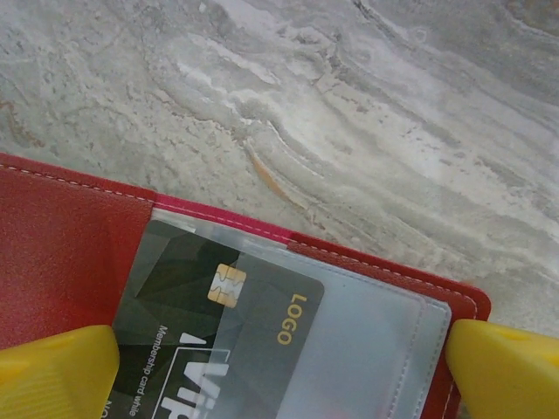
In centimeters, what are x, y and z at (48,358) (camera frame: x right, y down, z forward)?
(-4.9, 3.2, 7.2)

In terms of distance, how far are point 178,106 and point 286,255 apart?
0.195ft

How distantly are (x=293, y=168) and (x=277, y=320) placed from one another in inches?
1.77

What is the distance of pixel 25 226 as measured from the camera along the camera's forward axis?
10.4 cm

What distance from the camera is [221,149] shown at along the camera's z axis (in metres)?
0.11

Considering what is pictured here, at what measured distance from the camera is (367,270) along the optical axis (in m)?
0.10

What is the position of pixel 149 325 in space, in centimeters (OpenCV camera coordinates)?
(-3.8, 3.3, 9.8)

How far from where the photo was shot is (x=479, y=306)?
9.2cm

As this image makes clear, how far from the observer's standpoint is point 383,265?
9.6 cm

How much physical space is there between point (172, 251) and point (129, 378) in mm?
39

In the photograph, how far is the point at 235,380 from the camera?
97mm

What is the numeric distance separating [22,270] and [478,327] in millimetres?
130

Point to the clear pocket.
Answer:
(384, 336)

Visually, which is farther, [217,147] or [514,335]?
[217,147]

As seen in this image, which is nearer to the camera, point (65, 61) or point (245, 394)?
point (245, 394)

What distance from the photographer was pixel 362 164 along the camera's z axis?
100mm

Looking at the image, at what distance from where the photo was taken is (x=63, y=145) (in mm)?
118

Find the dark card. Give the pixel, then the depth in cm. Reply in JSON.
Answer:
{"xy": [188, 288], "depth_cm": 9.7}
